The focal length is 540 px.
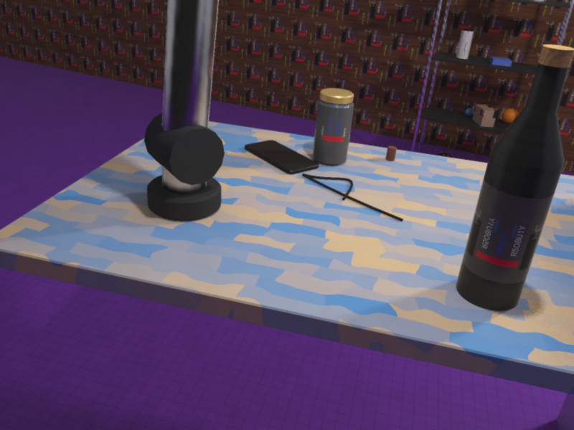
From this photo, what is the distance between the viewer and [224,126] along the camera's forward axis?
3.890ft

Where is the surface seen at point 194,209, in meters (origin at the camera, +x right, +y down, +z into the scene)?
(-0.134, -0.008, 0.779)

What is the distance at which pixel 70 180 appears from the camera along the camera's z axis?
2373 mm

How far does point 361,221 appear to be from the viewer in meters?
0.826

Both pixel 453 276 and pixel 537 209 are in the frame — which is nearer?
pixel 537 209

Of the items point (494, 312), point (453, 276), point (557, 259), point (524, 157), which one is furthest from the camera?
point (557, 259)

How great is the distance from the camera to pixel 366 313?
0.621 m

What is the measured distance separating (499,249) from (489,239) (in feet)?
0.051

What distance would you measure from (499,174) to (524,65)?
219.9cm

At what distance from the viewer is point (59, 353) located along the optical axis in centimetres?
142.0

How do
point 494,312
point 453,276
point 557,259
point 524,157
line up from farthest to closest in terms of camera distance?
point 557,259 → point 453,276 → point 494,312 → point 524,157

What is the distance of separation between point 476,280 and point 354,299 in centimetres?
14.8

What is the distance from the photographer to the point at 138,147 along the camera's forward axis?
1.037 metres

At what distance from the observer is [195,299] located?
2.103 feet

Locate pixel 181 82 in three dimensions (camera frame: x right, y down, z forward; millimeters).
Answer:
(-141, -177, 718)

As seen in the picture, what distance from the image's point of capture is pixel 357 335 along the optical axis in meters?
0.605

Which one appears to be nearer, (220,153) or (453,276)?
(453,276)

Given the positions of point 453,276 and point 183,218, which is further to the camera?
point 183,218

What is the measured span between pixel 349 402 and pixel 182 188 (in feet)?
2.666

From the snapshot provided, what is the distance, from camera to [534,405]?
1.377 meters

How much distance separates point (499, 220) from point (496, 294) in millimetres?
97

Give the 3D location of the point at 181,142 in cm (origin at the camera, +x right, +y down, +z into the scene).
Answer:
(-14.3, -9.9, 73.1)

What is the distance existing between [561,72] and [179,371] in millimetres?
1157
